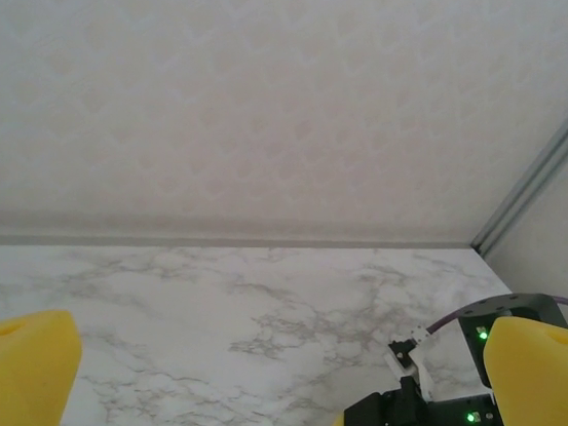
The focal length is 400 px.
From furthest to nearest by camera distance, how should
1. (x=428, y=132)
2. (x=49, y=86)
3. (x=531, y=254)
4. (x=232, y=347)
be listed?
(x=531, y=254)
(x=428, y=132)
(x=232, y=347)
(x=49, y=86)

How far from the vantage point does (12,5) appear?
35.1 centimetres

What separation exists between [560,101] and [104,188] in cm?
71.8

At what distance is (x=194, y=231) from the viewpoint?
23.63 inches

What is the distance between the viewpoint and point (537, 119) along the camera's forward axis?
672mm

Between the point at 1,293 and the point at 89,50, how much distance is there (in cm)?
27.6

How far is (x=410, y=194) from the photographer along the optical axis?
2.284ft

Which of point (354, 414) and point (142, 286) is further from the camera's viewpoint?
point (142, 286)

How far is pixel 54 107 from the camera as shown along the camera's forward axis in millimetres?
419

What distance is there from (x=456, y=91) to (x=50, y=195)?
1.846 ft

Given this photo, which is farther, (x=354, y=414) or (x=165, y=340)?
(x=165, y=340)

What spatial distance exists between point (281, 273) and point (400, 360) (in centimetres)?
23.5

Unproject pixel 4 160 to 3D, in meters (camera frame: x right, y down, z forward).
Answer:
(-0.313, -0.059, 0.440)

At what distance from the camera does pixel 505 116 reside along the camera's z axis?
0.640 metres

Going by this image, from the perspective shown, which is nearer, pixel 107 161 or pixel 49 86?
pixel 49 86

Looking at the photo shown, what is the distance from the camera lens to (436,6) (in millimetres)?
474

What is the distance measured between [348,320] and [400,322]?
85 mm

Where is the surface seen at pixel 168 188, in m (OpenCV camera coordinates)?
(-0.154, -0.033, 0.533)

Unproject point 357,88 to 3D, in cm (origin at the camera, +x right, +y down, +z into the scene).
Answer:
(9.6, -16.1, 51.8)

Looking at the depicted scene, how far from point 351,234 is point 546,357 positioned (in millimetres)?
658

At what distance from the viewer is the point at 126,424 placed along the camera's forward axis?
1.203 feet

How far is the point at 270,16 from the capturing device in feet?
1.393

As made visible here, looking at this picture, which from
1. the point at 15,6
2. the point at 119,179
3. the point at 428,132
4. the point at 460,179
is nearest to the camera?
the point at 15,6
